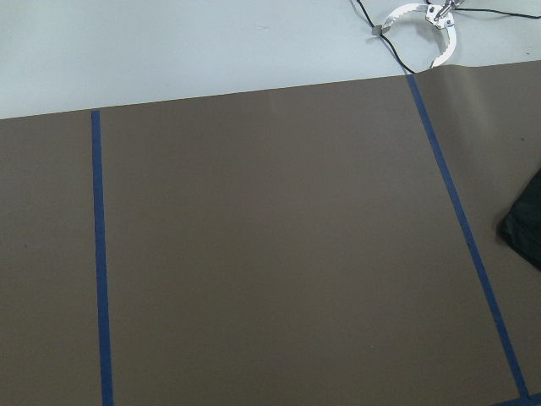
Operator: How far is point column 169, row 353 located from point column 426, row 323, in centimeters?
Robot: 26.5 cm.
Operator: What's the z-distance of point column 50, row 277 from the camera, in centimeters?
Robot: 39.8 cm.
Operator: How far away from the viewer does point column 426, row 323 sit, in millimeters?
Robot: 413 mm.
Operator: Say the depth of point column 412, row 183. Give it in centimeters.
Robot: 46.8 cm.
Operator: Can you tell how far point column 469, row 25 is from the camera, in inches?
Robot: 27.8 in.
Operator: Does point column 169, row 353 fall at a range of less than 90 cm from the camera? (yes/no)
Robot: Yes.
